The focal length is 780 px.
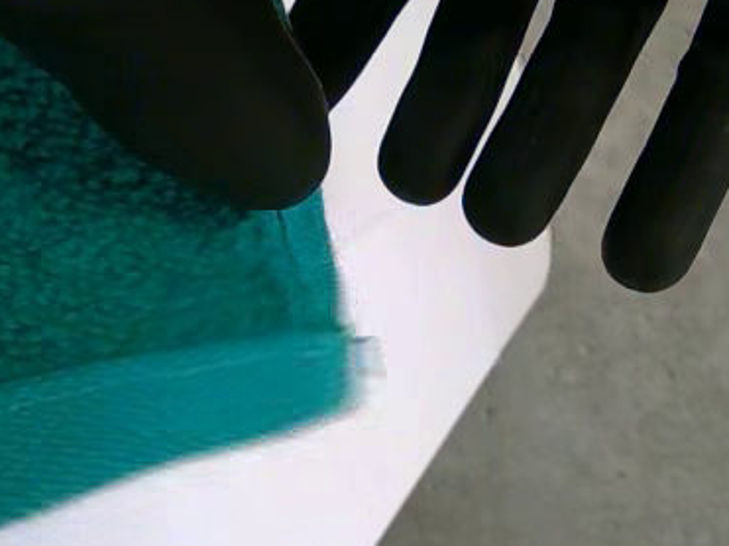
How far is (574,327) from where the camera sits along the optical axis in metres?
0.650

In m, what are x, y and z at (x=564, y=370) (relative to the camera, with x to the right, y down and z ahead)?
(0.175, 0.085, 0.669)

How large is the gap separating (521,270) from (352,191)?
240 millimetres

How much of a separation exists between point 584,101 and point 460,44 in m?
0.023

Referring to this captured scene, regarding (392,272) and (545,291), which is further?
(545,291)

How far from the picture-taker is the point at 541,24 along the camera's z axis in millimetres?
585

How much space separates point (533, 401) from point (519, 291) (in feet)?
0.613

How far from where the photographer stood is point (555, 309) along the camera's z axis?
65.2cm

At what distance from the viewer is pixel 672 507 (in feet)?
2.187

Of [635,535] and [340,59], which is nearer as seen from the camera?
[340,59]

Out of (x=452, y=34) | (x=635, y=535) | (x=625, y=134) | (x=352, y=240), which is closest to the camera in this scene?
(x=452, y=34)

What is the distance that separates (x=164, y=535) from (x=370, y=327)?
0.140 meters

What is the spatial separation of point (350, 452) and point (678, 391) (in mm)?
408

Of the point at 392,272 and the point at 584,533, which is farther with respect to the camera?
the point at 584,533

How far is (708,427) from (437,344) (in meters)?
0.345

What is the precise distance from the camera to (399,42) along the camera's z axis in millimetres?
394

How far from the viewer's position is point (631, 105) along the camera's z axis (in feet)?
1.861

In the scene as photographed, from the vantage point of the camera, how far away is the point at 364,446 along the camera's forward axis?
0.330 meters

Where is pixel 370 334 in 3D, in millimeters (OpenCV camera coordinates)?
(3, 27, 342)

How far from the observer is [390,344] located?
0.358 meters

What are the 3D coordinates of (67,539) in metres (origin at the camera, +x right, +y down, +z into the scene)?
(-0.075, 0.067, 0.200)

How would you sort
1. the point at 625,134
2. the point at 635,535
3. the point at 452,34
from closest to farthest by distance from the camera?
the point at 452,34, the point at 625,134, the point at 635,535

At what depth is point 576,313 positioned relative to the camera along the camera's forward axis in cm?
64.5
